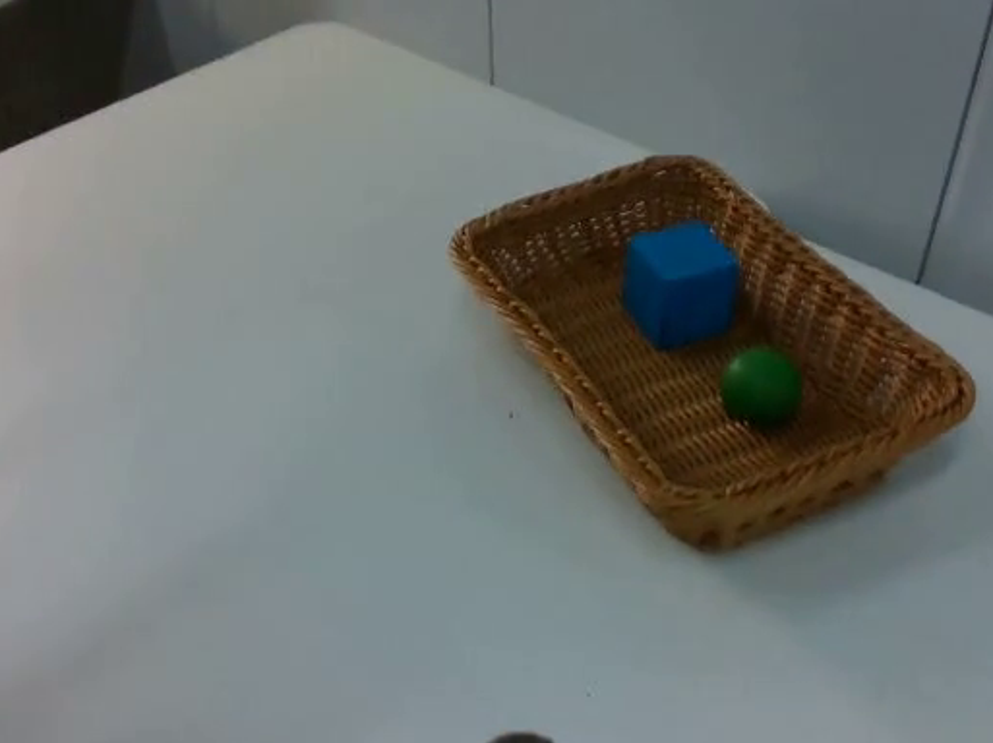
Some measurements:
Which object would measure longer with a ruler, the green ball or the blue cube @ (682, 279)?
the blue cube
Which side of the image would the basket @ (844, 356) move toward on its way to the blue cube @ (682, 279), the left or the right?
left
